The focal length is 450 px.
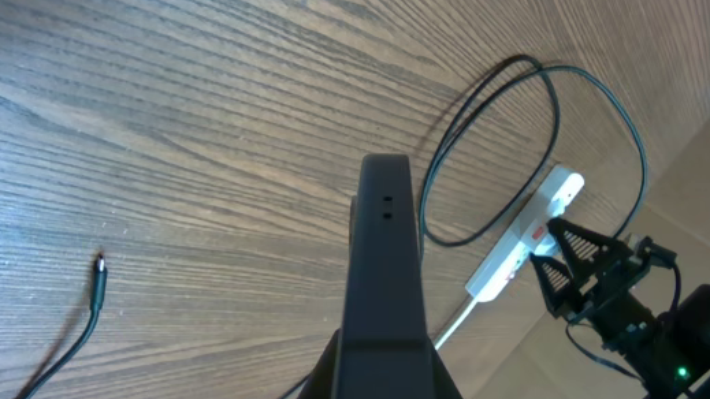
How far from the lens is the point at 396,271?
0.089 m

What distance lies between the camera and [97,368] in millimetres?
329

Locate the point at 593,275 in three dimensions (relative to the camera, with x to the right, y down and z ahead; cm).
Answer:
(25.3, 8.1, 45.3)

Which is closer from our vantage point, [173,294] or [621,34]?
[173,294]

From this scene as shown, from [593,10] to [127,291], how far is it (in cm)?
44.6

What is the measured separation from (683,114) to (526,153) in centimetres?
39.6

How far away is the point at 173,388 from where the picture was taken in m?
0.387

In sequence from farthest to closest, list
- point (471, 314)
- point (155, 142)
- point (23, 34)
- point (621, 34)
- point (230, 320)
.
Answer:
point (471, 314) → point (621, 34) → point (230, 320) → point (155, 142) → point (23, 34)

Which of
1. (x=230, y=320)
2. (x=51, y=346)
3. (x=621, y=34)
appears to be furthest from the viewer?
(x=621, y=34)

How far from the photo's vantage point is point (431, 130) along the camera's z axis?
36.9 centimetres

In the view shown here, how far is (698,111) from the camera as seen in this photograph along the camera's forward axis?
27.42 inches

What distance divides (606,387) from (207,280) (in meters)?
0.781

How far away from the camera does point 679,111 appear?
0.654 metres

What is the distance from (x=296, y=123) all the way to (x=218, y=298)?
0.153 metres

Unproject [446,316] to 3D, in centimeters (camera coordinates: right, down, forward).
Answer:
(12.8, 16.3, 61.1)

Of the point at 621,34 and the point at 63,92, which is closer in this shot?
the point at 63,92

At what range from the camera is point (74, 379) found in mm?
323

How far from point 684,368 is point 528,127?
11.49 inches

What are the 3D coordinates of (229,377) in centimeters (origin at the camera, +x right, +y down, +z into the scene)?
(-11.6, 16.6, 42.2)

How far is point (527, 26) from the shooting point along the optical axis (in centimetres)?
35.7

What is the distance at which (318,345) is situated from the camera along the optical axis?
473 mm

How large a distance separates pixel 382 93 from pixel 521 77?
153mm

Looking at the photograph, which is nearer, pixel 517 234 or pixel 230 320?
pixel 230 320
